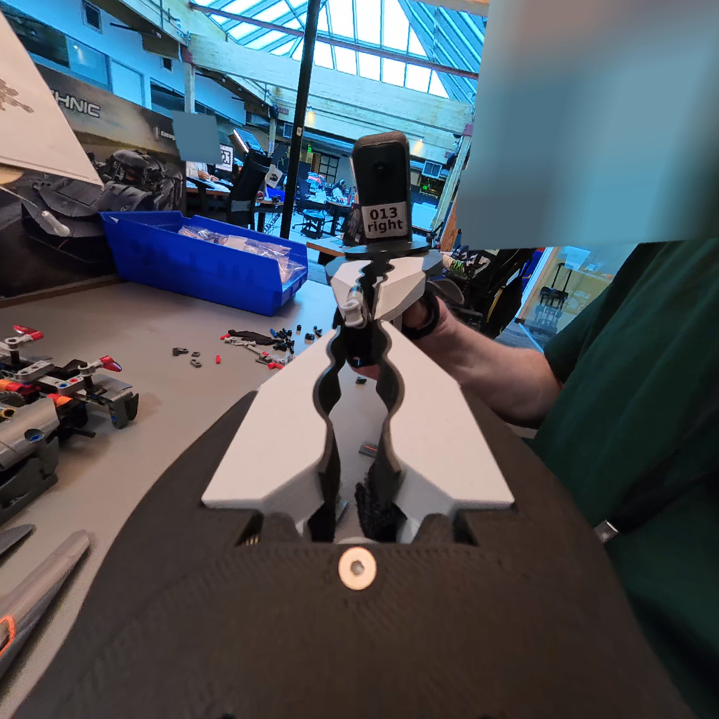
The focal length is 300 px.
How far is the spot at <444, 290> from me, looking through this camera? 640 millimetres
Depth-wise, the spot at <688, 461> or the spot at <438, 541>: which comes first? The spot at <438, 541>
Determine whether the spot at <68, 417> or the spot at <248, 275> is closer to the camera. The spot at <68, 417>
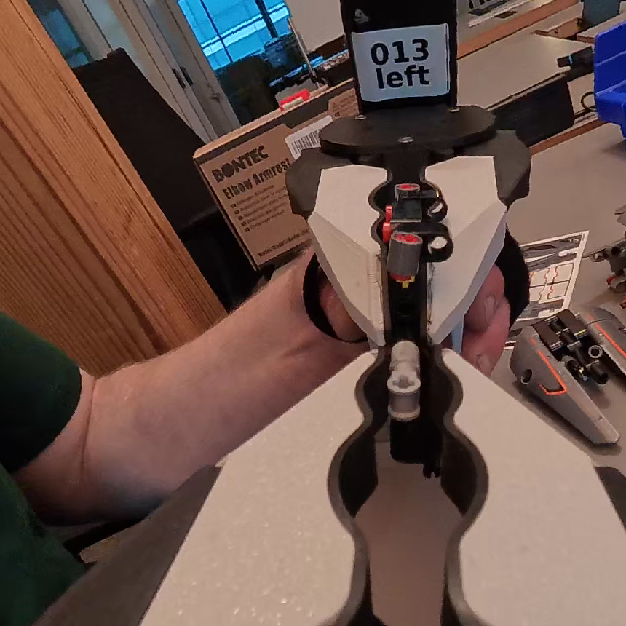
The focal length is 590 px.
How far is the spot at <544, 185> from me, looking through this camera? 607 millimetres
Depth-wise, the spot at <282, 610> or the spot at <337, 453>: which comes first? The spot at <282, 610>
